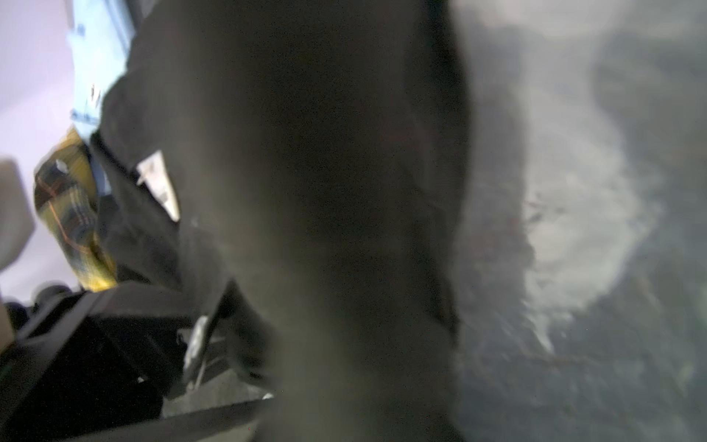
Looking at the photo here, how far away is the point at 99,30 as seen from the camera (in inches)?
8.98

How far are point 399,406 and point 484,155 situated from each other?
7.1 cm

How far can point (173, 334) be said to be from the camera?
0.114 m

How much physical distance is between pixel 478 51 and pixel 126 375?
0.571 feet

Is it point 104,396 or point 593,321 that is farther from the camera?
point 104,396

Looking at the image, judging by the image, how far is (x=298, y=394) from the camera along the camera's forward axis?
69 millimetres

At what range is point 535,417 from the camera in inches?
2.81

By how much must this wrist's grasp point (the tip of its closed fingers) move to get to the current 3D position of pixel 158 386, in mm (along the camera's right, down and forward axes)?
(-92, 20, 17)

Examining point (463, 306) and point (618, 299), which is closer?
point (618, 299)

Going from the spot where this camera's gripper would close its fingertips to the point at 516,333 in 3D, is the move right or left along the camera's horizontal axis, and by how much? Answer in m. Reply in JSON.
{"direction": "right", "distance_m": 0.042}

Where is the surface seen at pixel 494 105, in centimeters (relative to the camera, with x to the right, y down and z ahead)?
(3.8, -2.8, 6.6)

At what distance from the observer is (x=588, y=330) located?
6.2cm

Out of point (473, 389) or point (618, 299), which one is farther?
point (473, 389)

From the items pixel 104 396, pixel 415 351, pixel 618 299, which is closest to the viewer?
pixel 618 299

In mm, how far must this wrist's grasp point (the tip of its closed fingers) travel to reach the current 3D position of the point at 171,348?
90

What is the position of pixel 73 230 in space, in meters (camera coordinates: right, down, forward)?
(-0.298, 0.012, 0.264)

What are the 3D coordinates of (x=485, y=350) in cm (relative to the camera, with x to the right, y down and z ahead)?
(4.2, 3.8, 7.7)

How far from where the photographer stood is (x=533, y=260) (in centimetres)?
6.6

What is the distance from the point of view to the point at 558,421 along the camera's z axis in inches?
2.68

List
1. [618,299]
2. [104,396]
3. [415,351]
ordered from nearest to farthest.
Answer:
[618,299]
[415,351]
[104,396]

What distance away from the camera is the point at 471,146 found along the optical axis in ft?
0.234

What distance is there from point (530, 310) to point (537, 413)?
29 mm

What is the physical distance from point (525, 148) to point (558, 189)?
0.012m

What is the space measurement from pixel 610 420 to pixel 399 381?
52mm

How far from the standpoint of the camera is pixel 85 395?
3.78 inches

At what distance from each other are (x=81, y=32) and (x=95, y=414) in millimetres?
353
